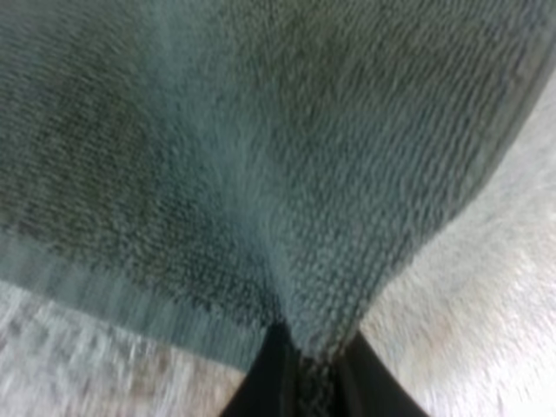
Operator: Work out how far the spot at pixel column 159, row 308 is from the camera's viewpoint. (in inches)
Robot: 4.6
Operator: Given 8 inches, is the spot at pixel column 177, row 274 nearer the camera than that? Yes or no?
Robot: Yes
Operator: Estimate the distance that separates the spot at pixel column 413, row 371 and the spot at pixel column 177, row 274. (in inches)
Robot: 2.4
